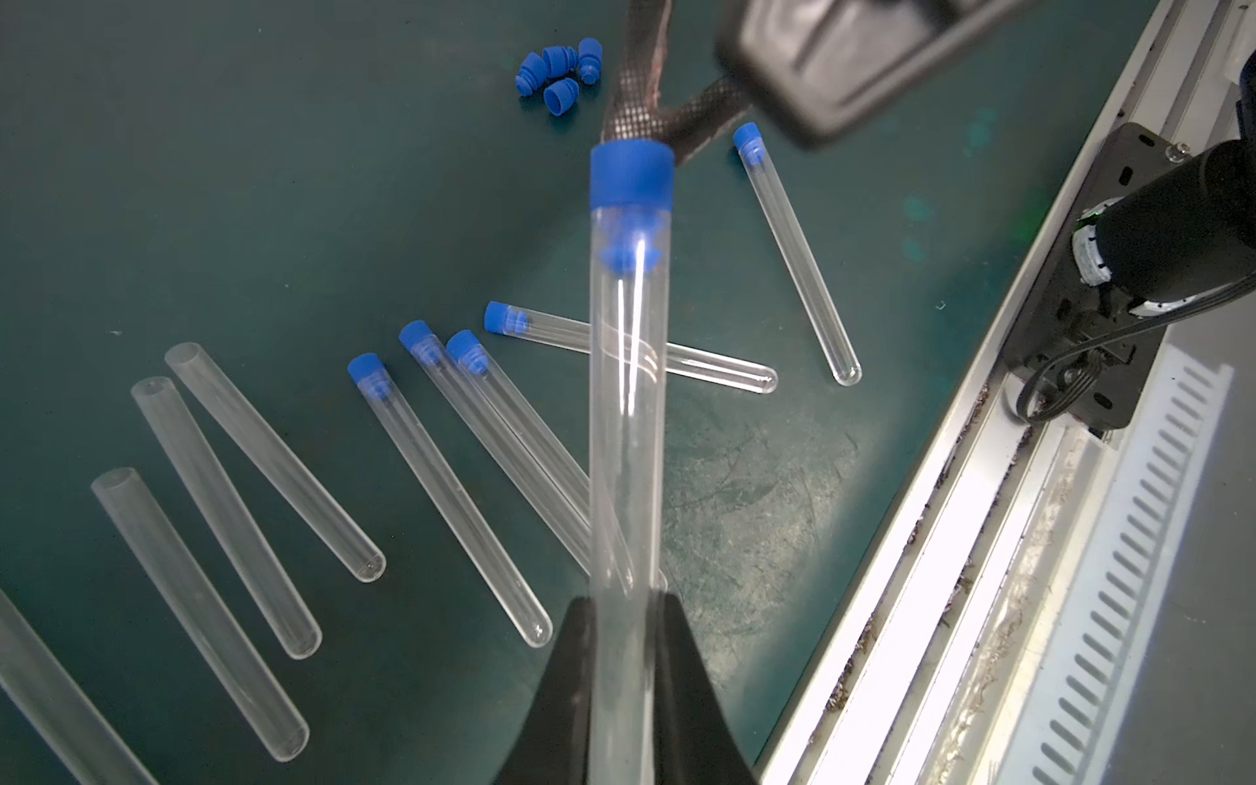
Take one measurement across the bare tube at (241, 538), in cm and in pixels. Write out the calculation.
Actual span ≈ 15.3 cm
Endpoints: (145, 378), (310, 654)
Apparent span = √((310 − 145)² + (654 − 378)²) = 322 px
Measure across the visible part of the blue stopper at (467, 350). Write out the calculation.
Actual span ≈ 2.3 cm
Endpoints: (454, 335), (485, 371)
Apparent span = √((485 − 454)² + (371 − 335)²) = 48 px
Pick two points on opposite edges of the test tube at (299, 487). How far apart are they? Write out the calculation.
Actual span ≈ 15.4 cm
Endpoints: (175, 346), (378, 577)
Apparent span = √((378 − 175)² + (577 − 346)²) = 308 px
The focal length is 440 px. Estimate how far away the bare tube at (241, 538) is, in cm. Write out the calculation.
Depth = focal length × actual span ÷ apparent span = 440 × 15.3 ÷ 322 = 20.9 cm
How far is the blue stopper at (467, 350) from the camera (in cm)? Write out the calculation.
Depth = focal length × actual span ÷ apparent span = 440 × 2.3 ÷ 48 = 21.1 cm
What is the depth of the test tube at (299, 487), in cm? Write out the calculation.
Depth = focal length × actual span ÷ apparent span = 440 × 15.4 ÷ 308 = 22.0 cm
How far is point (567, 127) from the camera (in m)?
0.27
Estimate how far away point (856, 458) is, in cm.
23.1
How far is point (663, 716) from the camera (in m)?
0.07
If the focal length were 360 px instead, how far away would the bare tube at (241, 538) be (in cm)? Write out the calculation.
Depth = focal length × actual span ÷ apparent span = 360 × 15.3 ÷ 322 = 17.1 cm
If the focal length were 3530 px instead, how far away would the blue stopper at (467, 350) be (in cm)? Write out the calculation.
Depth = focal length × actual span ÷ apparent span = 3530 × 2.3 ÷ 48 = 169.1 cm
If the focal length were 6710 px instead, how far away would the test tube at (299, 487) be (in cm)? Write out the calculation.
Depth = focal length × actual span ÷ apparent span = 6710 × 15.4 ÷ 308 = 335.5 cm
